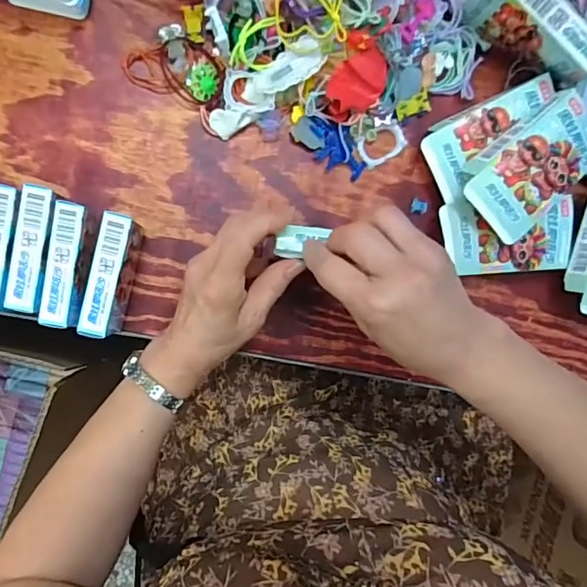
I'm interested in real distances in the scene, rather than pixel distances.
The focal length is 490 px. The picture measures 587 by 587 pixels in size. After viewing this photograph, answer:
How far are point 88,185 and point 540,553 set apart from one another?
2.908 feet

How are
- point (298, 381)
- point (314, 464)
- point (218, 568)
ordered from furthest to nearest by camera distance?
point (298, 381) > point (314, 464) > point (218, 568)

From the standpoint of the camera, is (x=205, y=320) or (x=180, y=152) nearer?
(x=205, y=320)

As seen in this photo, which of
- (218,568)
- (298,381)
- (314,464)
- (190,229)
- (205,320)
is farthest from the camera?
(298,381)

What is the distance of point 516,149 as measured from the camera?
44.2 centimetres

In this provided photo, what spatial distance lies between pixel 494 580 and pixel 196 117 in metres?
0.399

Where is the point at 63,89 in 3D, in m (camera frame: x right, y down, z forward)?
(-0.196, -0.170, 0.420)

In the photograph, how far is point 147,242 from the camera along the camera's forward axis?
42.7 cm

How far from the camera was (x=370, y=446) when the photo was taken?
1.436ft

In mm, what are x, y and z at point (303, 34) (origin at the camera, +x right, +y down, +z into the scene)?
(5, -210, 431)

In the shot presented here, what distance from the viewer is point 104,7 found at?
0.425 metres

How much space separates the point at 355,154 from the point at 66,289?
0.898 feet

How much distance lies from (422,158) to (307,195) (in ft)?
0.354

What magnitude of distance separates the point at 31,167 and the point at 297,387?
12.38 inches

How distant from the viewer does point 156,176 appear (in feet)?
1.427

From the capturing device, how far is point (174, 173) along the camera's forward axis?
17.28 inches

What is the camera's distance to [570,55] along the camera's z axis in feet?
1.416

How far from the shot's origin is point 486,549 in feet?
0.851

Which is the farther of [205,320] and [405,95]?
[405,95]

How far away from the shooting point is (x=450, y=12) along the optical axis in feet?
1.524

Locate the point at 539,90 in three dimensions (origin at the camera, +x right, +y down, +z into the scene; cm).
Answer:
(20.8, -17.1, 46.4)

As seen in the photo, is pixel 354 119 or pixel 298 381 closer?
pixel 354 119

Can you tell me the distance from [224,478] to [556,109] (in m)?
0.416
